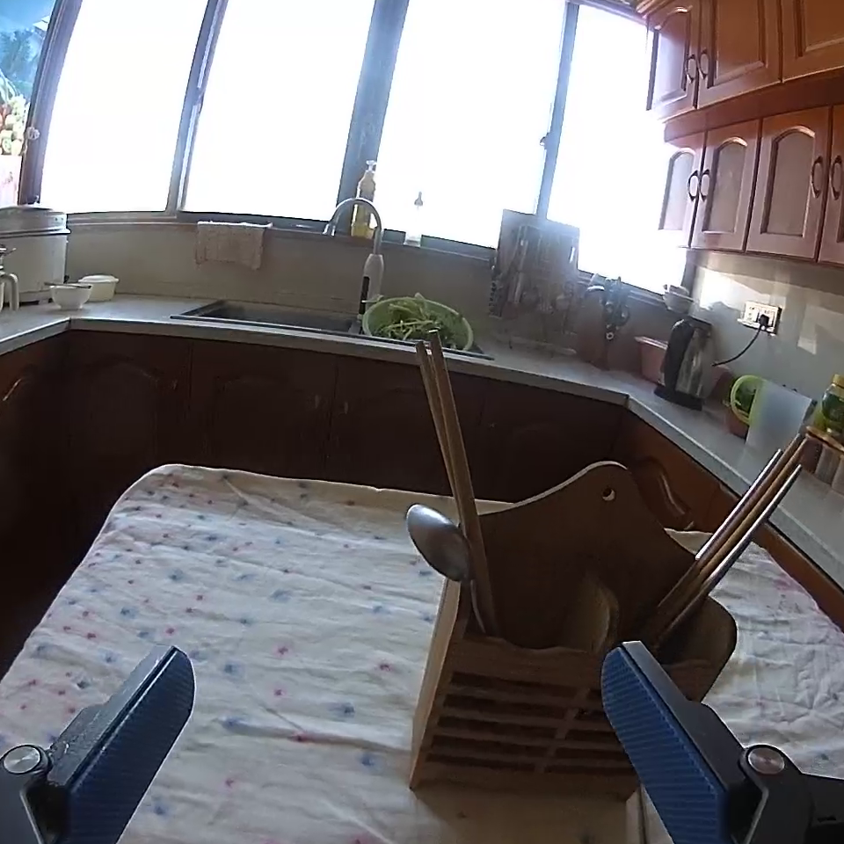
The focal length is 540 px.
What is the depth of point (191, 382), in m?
1.217
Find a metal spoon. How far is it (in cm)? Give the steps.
Location: (441, 541)
Edge pixels: (413, 504), (470, 580)
Apparent size = √((470 - 413)² + (580 - 504)²) = 95 px
Physical size ≈ 3.6 cm
Depth = focal length × physical size / apparent size = 540 × 3.6 / 95 = 20.5 cm
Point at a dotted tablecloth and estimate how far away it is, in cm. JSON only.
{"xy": [259, 589], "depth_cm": 41.7}
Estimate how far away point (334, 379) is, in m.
1.228
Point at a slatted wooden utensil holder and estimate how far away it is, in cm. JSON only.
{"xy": [534, 712], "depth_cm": 24.4}
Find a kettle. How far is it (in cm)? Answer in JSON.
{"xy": [687, 360], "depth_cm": 125.1}
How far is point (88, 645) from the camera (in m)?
0.320
